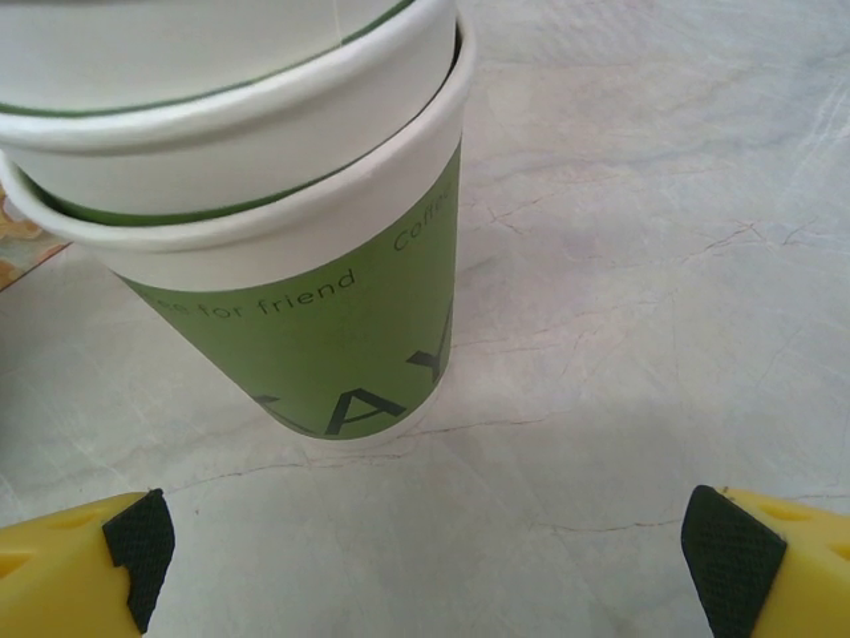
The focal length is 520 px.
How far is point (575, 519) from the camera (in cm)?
14.6
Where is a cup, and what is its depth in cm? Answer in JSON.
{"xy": [222, 153], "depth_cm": 6.0}
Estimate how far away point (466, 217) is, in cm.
22.2
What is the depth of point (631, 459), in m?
0.154
